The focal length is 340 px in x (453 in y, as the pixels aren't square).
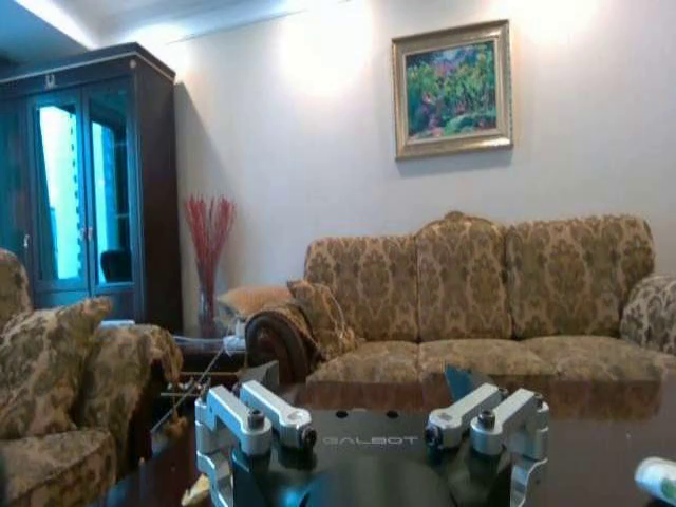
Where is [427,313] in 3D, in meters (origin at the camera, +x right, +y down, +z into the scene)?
(0.506, 0.244, 2.040)

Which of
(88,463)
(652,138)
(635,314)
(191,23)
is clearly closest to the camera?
(88,463)

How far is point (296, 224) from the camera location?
8.481ft

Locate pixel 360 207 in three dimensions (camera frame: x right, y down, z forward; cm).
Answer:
(13.4, -27.7, 248.5)

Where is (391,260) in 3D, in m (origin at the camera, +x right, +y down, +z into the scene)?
(0.307, 0.008, 2.149)

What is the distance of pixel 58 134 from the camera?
2573mm

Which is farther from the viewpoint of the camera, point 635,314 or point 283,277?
point 283,277

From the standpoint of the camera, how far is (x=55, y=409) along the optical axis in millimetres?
1089

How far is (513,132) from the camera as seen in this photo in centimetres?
226.9

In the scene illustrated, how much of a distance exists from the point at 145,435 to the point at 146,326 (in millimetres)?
306

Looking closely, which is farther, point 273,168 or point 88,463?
point 273,168

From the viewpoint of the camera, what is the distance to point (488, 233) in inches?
81.08

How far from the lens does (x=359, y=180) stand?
248.9cm

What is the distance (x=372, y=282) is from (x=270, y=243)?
902 mm

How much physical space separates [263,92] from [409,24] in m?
1.140

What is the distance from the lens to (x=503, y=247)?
6.662ft

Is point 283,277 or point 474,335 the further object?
point 283,277

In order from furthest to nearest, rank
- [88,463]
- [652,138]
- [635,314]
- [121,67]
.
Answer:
1. [121,67]
2. [652,138]
3. [635,314]
4. [88,463]

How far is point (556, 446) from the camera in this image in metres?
0.655

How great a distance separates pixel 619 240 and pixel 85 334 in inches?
99.62

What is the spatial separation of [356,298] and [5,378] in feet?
5.174

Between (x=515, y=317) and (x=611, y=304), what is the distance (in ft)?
1.545

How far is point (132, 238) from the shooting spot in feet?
7.925
